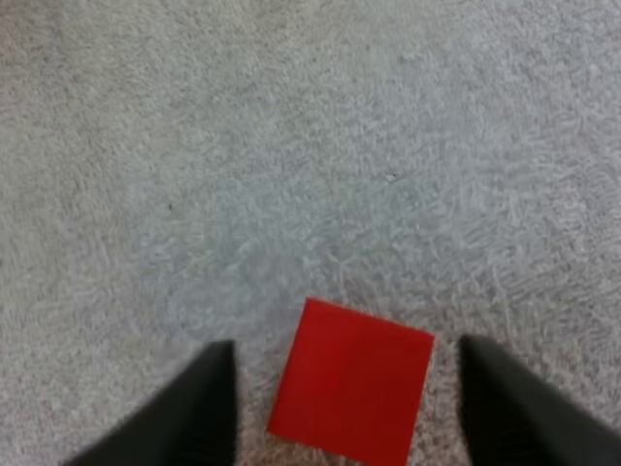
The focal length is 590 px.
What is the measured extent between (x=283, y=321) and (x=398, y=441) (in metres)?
0.066

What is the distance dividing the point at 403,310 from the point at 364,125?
0.077 metres

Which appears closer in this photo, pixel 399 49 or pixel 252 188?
pixel 252 188

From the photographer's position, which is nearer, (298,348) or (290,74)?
(298,348)

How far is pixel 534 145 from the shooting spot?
24.1 centimetres

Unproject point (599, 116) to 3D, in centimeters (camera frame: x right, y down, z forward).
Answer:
(11.7, -5.2, 24.7)

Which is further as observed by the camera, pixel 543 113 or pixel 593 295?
pixel 543 113

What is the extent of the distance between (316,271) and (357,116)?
6.8cm

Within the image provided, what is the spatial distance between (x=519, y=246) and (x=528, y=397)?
142 mm

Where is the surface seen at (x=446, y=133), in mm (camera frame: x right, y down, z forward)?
(53, -44, 241)

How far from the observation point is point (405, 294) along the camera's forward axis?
21.7 centimetres

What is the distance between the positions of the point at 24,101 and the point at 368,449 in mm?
186

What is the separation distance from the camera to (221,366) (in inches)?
4.24

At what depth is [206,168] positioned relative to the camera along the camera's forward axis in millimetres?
230

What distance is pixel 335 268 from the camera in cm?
21.9

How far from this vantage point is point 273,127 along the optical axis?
0.238 meters

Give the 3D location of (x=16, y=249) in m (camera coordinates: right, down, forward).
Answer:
(-0.109, 0.003, 0.215)

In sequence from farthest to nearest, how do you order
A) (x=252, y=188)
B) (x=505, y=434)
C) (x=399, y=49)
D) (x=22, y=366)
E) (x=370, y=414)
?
(x=399, y=49), (x=252, y=188), (x=22, y=366), (x=370, y=414), (x=505, y=434)

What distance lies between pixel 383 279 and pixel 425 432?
2.17 inches

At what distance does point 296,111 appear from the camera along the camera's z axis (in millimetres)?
241

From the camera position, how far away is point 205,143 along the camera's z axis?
0.767 ft

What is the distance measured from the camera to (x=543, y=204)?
233mm

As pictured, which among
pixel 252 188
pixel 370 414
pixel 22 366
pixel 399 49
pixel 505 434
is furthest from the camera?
pixel 399 49
